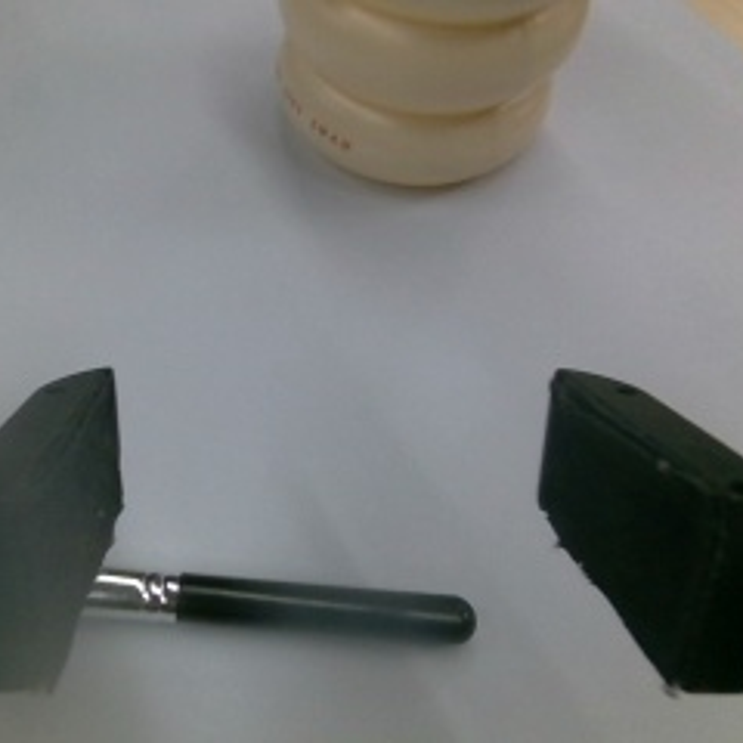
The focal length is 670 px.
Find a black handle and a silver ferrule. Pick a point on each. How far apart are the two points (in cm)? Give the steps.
Black handle: pixel (428, 617), depth ~ 16.3 cm
Silver ferrule: pixel (131, 592), depth ~ 16.7 cm
Difference in the image plane ~ 7.3 cm
Depth difference = 16.7 - 16.3 = 0.4 cm
Distance = sqrt(difference in the image plane**2 + depth difference**2) = sqrt(7.3**2 + 0.4**2) = 7.3 cm
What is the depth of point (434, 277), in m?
0.228
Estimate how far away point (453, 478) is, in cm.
19.2
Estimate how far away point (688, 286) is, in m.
0.225
